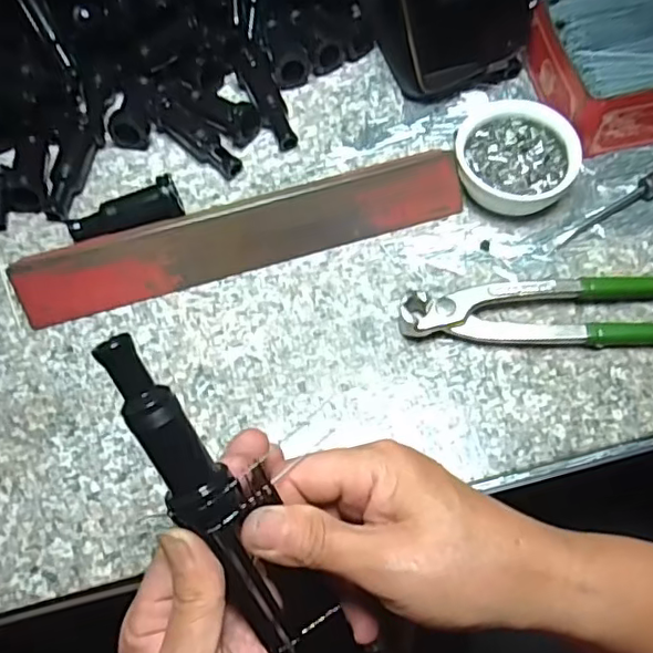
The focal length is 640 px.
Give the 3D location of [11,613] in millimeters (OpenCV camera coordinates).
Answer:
(-154, 141, 310)

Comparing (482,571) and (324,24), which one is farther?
(324,24)

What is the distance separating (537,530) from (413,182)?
0.233 m

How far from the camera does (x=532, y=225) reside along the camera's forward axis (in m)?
0.398

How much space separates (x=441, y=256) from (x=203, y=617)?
0.250m

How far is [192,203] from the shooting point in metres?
0.417

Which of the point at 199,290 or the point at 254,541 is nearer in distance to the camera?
the point at 254,541

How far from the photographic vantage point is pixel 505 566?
0.215 metres

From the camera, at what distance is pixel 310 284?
386 millimetres

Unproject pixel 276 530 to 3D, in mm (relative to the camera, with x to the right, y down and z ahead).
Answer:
(-18, 74, 226)

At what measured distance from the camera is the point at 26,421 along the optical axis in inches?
13.90

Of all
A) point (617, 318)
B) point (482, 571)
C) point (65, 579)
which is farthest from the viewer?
point (617, 318)

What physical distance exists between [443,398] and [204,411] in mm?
130

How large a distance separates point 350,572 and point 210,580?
0.050m

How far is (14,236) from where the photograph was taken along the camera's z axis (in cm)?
41.1

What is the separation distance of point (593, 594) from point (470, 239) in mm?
229

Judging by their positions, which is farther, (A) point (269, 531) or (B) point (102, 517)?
(B) point (102, 517)

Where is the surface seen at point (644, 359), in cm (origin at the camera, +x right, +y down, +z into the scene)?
(18.0, 1.9, 35.4)

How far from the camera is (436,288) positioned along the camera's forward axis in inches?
14.96

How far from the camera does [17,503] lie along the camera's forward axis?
0.333 m

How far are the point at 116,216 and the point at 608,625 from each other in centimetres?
33.1

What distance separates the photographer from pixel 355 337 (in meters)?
0.368

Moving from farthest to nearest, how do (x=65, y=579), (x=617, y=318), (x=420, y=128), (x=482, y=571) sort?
(x=420, y=128) → (x=617, y=318) → (x=65, y=579) → (x=482, y=571)
